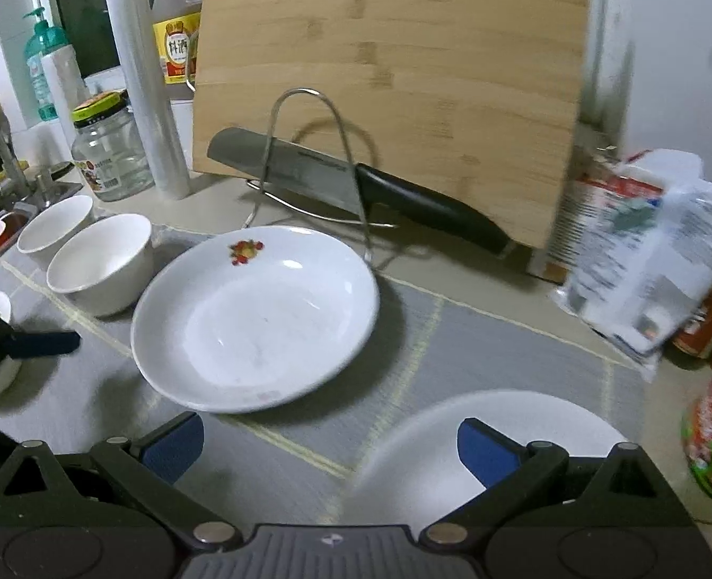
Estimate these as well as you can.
The distance from the camera to the spot at x=168, y=279 is 29.6 cm.
Between the spot at x=248, y=482 and the spot at x=557, y=172, the one that lies farther from the camera is the spot at x=557, y=172.
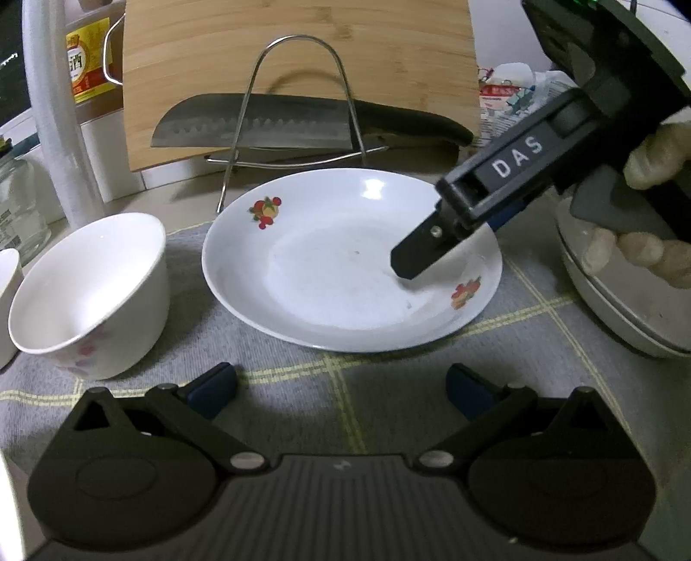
The distance from the camera to the spot at x=423, y=370 is 15.2 cm.
Between the spot at x=85, y=178 and the spot at x=357, y=315, the one that lies farther from the camera is the spot at x=85, y=178.
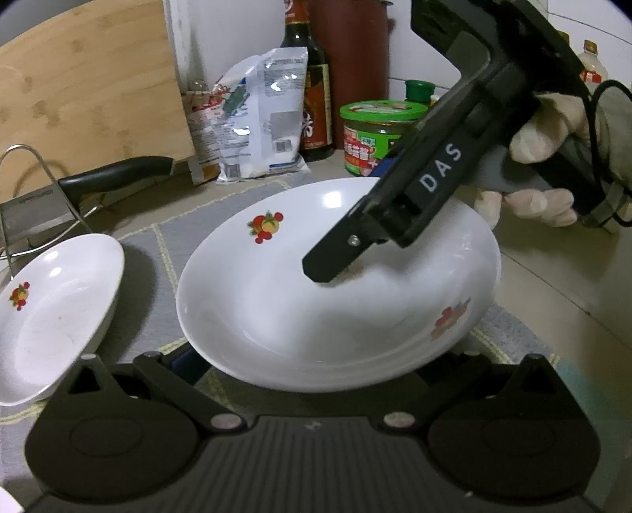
The distance from the camera to the spot at x=154, y=485 is 3.7 cm.
Between the spot at x=191, y=321 and the spot at x=147, y=88, the one that lies farther from the camera is the spot at x=147, y=88.
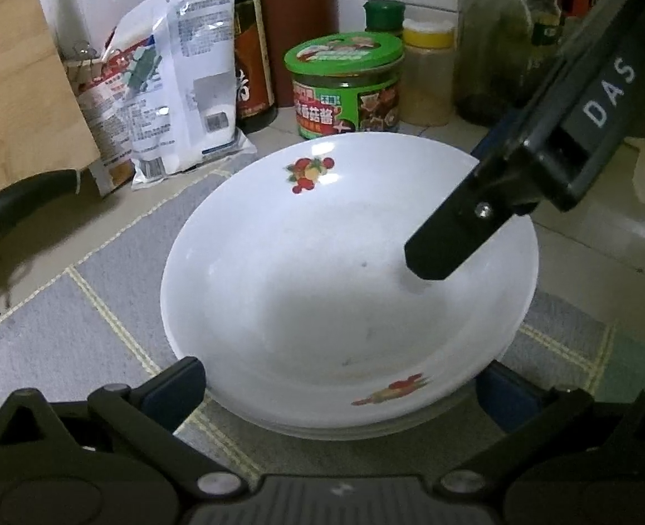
The distance from the camera to the spot at x=611, y=105 is 7.4 cm.
Between the spot at x=98, y=205 and the spot at x=84, y=282, the one that lies farther from the camera is the spot at x=98, y=205.
